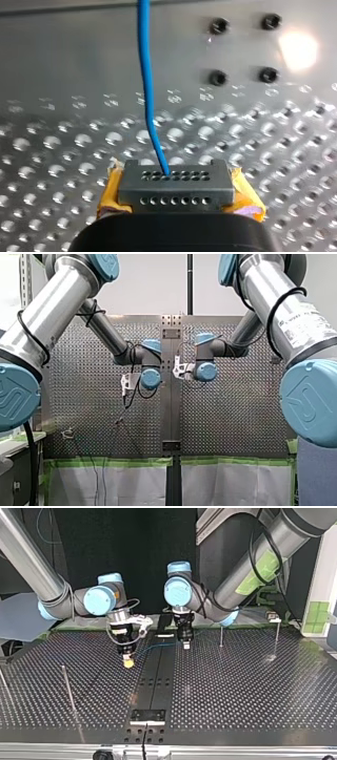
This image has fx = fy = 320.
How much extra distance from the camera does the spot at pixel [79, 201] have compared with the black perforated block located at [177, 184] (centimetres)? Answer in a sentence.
Relative to the camera, the spot at pixel [79, 201] is deeper than the black perforated block located at [177, 184] by 10.0cm.
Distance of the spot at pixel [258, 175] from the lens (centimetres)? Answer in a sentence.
From the viewpoint of this photo, the spot at pixel [258, 175] is 21.2cm away.
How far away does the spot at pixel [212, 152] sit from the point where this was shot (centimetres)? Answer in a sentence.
Along the camera's viewing axis, the spot at pixel [212, 152] is 20.8cm out.
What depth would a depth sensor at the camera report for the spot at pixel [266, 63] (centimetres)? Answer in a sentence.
From the lens, the spot at pixel [266, 63] is about 19.3cm away.
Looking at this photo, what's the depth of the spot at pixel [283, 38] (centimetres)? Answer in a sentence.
The spot at pixel [283, 38] has a depth from the camera of 18.9cm.
